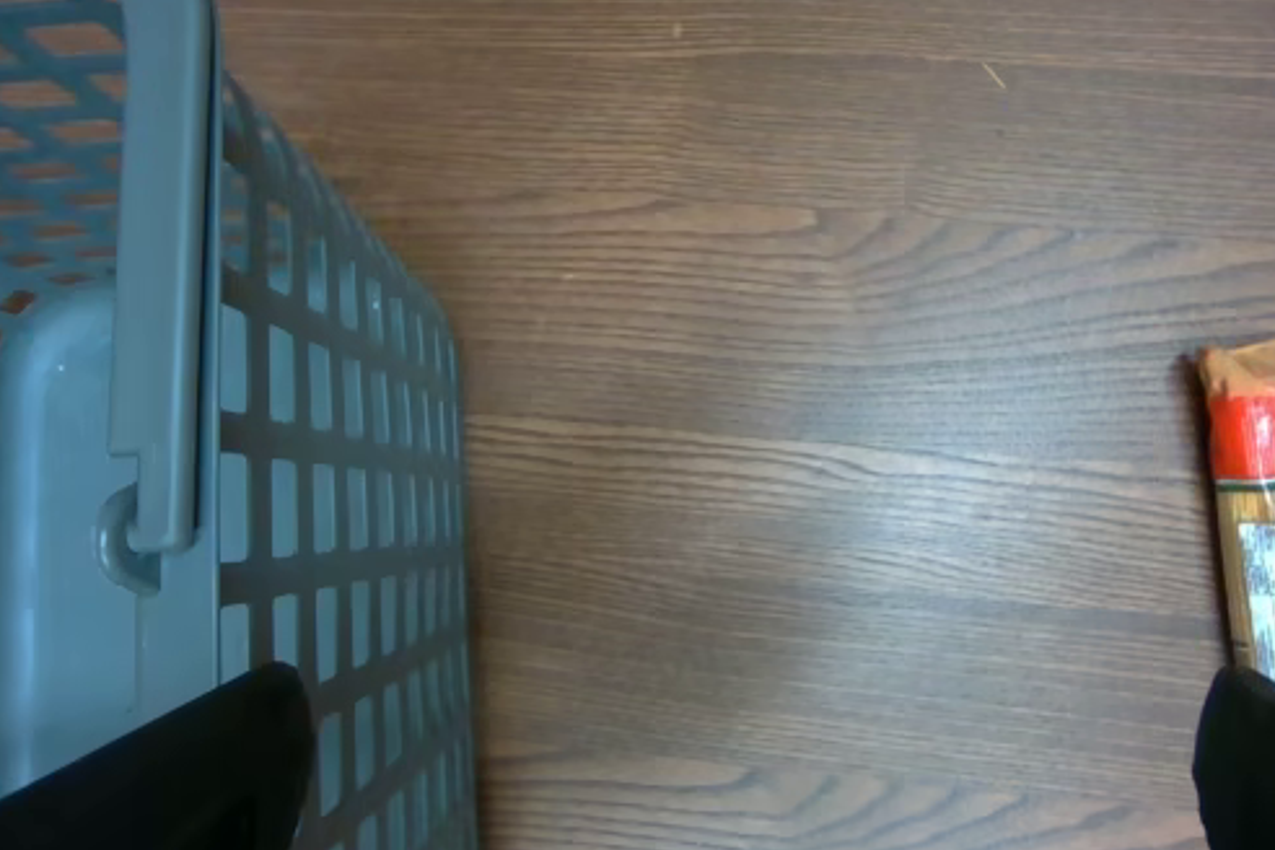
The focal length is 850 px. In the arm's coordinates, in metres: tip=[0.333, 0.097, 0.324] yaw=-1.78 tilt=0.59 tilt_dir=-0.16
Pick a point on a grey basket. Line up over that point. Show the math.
Grey basket: at (187, 423)
Going straight down, the gripper lands at: (762, 573)
Error right in the picture ≈ -0.111 m
Error up in the picture ≈ 0.040 m
Picture right, in the arm's axes = (cos(yaw), sin(yaw)) = (cos(-1.78), sin(-1.78)) = (-0.208, -0.978)
Picture up, in the arm's axes = (-sin(yaw), cos(yaw)) = (0.978, -0.208)
Move = error right · picture right + error up · picture up = -0.111 · (-0.208, -0.978) + 0.040 · (0.978, -0.208) = (0.062, 0.100) m
New position = tip + move = (0.333, 0.097) + (0.062, 0.100) = (0.395, 0.197) m
Distance to move = √(0.062² + 0.100²) = 0.118 m
Lined up before the move (within 0.02 m)? 0.118 ≥ 0.02, so no
